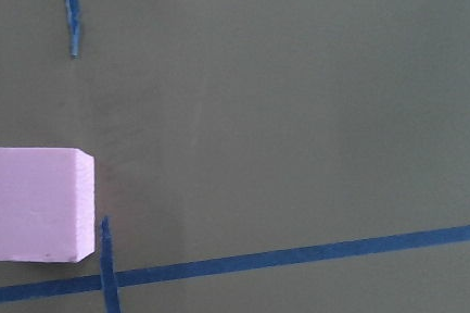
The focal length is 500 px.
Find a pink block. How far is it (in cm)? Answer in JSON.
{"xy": [25, 199], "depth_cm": 26.0}
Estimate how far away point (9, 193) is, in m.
0.260
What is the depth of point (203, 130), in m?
0.321
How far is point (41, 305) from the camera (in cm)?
31.5
